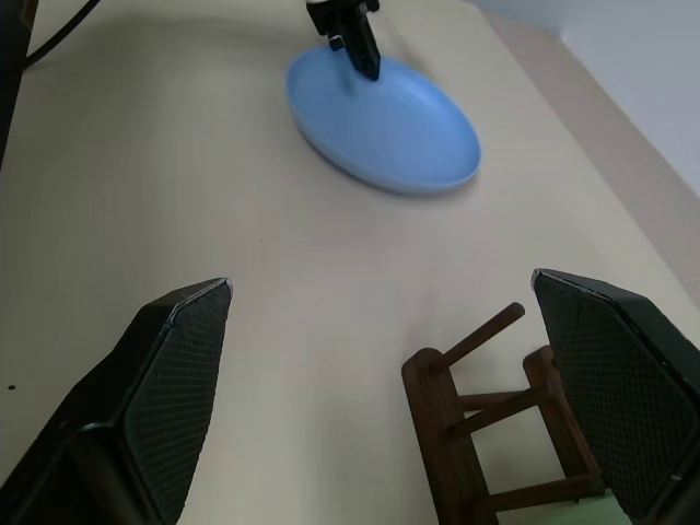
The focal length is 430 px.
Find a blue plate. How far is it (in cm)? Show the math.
Pixel: (384, 121)
Edge pixels: (287, 74), (476, 169)
Span in pixels = √((476 − 287)² + (169 − 74)²) = 212 px
Physical span ≈ 18.3 cm
Depth = focal length × physical span / span in pixels = 430 × 18.3 / 212 = 37.1 cm
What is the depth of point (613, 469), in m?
0.073
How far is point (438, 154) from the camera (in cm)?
40.0
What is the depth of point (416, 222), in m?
0.347
